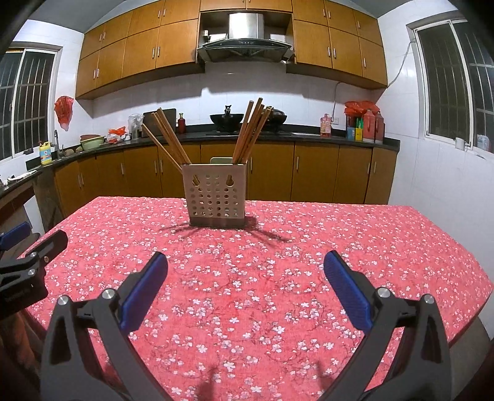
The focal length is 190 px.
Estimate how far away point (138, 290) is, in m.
0.07
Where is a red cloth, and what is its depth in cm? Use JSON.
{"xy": [246, 311], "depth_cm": 21.7}
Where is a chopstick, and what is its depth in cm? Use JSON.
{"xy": [268, 110], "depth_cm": 28.6}
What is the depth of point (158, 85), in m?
1.71
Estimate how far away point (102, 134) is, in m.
1.85
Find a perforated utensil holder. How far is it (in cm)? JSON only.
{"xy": [215, 188], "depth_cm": 38.1}
